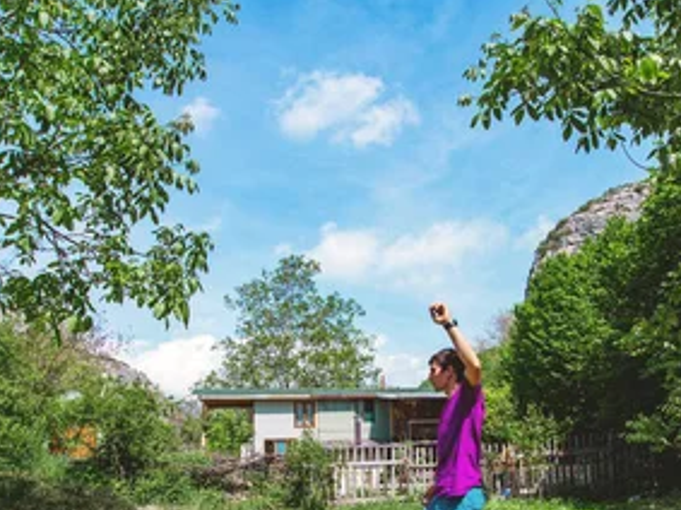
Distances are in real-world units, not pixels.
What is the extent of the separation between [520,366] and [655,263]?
6.55m

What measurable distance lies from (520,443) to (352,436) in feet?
40.3

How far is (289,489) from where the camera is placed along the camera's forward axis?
15.1 m

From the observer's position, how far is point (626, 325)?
661 inches

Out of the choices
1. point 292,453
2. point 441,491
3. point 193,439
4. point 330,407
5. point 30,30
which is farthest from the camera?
point 330,407

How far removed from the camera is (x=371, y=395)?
27036mm

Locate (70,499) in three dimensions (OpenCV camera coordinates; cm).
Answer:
(-316, 292, 841)

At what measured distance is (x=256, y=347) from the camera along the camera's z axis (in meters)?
49.0

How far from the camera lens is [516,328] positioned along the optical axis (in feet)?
76.9

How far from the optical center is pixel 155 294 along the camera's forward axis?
6.21 metres

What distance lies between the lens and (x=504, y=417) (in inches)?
743

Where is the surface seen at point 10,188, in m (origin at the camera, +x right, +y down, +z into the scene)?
(-2.57, -0.49, 5.90)

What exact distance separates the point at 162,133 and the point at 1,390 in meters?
9.55

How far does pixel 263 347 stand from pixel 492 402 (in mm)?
28933

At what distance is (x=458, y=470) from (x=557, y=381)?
1630cm

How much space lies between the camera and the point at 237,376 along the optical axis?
48.8 meters

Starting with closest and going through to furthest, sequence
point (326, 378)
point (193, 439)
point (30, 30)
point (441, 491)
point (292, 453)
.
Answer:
point (441, 491), point (30, 30), point (292, 453), point (193, 439), point (326, 378)

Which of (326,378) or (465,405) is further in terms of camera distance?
(326,378)

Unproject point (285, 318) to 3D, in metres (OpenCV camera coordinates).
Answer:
(-3.71, 4.64, 49.72)

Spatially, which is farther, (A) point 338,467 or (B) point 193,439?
(B) point 193,439

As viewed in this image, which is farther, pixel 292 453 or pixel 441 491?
pixel 292 453

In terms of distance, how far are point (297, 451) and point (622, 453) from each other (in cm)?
805

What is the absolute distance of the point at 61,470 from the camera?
524 inches
